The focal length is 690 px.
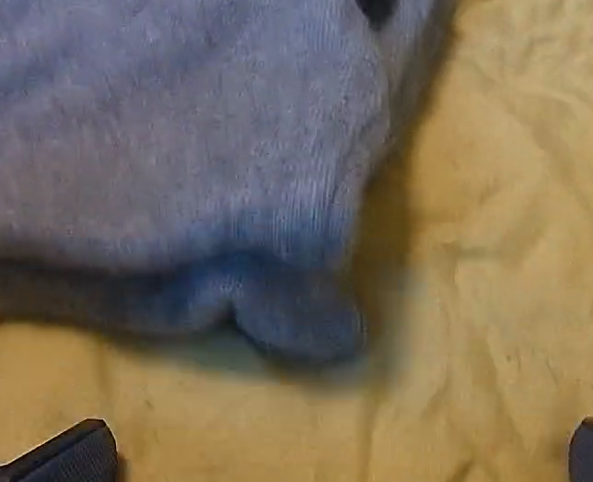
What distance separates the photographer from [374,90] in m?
0.168

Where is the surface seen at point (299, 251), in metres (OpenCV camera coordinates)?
(0.001, 0.002, 0.135)

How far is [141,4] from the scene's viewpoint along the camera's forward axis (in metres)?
0.224

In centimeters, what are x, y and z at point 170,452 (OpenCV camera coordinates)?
(-2.8, 4.6, 14.3)

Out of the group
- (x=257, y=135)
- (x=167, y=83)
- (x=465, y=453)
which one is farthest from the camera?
(x=167, y=83)

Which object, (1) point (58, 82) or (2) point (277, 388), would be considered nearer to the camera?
(2) point (277, 388)

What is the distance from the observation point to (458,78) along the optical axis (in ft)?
0.759

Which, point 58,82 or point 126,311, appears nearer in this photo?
point 126,311

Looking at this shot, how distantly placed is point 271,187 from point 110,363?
61 mm

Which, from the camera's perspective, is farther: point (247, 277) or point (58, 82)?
point (58, 82)

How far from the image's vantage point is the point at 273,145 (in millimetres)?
152

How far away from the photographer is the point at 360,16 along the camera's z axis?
0.196m

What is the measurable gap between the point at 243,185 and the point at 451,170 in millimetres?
80

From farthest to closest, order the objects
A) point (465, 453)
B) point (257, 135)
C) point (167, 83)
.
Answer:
point (167, 83) → point (257, 135) → point (465, 453)

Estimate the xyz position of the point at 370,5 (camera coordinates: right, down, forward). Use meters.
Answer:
(0.023, -0.075, 0.210)

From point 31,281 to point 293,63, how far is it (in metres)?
0.092

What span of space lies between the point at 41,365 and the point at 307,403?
0.068m

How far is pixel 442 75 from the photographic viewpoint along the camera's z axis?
23.3 centimetres

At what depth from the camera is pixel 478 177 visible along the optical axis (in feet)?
0.637

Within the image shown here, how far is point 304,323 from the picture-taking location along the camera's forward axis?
0.487ft

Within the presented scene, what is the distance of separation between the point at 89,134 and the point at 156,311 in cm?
6.9

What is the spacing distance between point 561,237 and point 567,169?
0.030 m

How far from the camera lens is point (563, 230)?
17.8 centimetres
